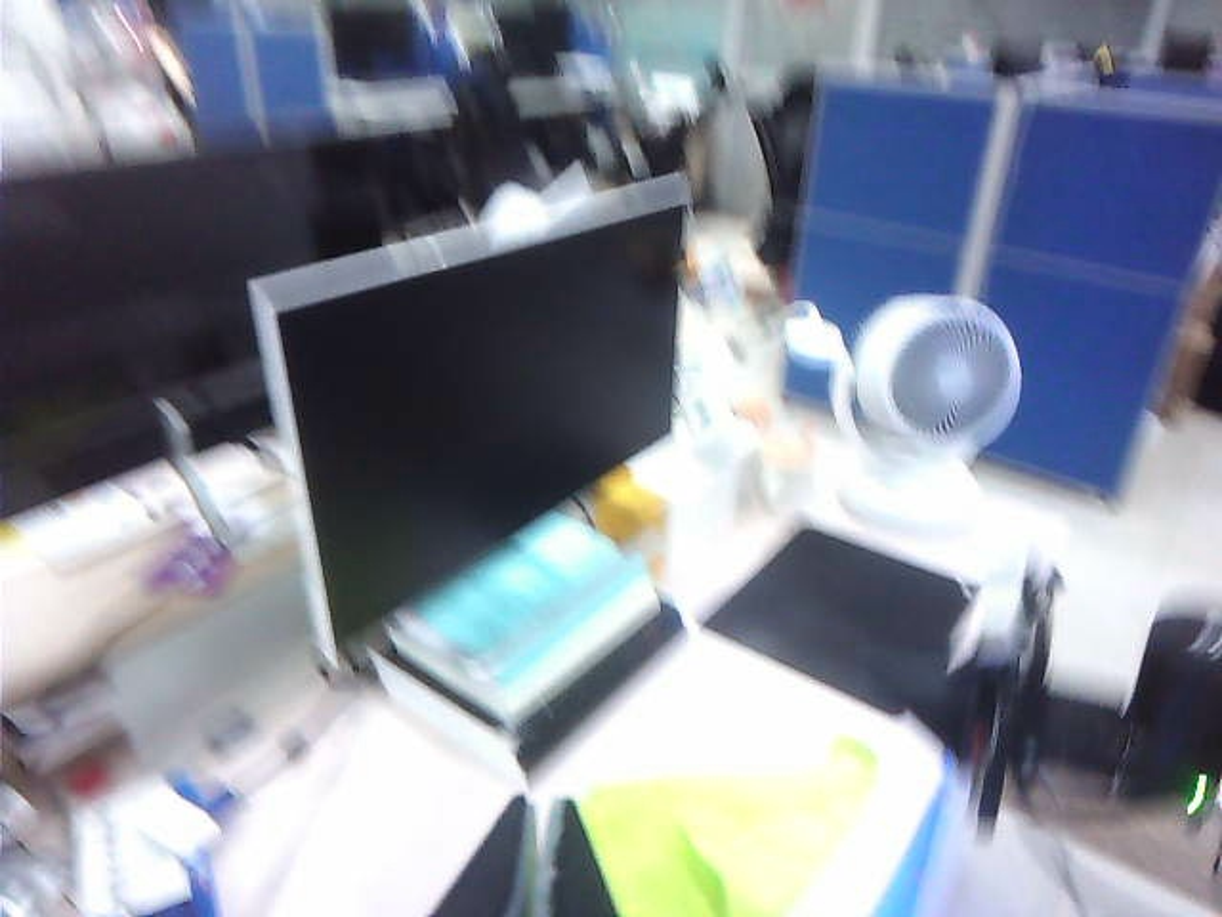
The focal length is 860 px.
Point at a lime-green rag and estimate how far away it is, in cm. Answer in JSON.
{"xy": [684, 845], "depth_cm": 78.6}
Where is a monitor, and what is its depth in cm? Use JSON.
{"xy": [461, 381], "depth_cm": 76.0}
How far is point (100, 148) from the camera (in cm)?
80.7
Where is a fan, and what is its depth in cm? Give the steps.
Position in the image: (927, 390)
Opposite edges: (907, 528), (936, 297)
Size in pixels = √((936 − 907)² + (528 − 297)²) = 233 px
True size ≈ 32.8 cm
Distance from the camera = focal length × true size / size in pixels = 860 × 32.8 / 233 = 121.1 cm
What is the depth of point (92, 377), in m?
0.862
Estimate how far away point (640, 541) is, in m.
1.060
